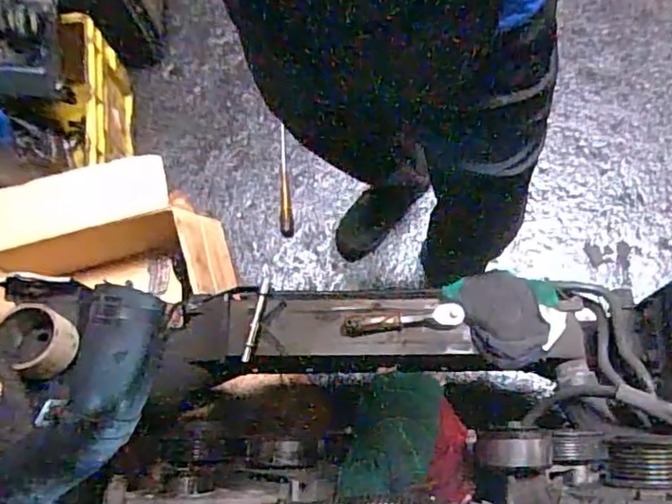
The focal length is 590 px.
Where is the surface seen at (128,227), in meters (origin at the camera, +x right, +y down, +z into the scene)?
(-0.467, -0.045, 1.431)

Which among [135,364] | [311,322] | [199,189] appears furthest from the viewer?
[199,189]

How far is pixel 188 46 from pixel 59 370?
3.859 ft

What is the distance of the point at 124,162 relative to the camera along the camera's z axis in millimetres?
1395

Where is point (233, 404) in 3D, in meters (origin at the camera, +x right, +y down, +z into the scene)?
(-0.115, 0.176, 0.672)

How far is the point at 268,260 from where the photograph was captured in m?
1.455

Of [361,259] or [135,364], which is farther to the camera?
[361,259]

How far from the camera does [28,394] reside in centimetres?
75.5

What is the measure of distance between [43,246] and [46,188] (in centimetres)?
13.1

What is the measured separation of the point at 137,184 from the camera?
4.531 ft

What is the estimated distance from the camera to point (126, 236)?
1429mm

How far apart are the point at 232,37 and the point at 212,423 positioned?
1.355m

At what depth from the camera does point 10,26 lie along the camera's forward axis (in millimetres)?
1448

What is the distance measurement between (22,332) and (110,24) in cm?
96.2

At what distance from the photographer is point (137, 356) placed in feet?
1.219

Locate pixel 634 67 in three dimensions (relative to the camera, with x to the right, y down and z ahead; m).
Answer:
(0.783, -0.477, 1.527)

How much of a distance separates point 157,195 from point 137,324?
1.047m

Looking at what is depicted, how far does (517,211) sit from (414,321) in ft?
0.739

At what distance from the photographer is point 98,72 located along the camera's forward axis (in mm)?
1498

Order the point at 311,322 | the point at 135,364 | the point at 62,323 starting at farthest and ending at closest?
the point at 311,322 > the point at 62,323 > the point at 135,364

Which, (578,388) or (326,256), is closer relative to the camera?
(578,388)

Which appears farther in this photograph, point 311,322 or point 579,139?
point 579,139

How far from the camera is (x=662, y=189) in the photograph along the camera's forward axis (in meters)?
1.394
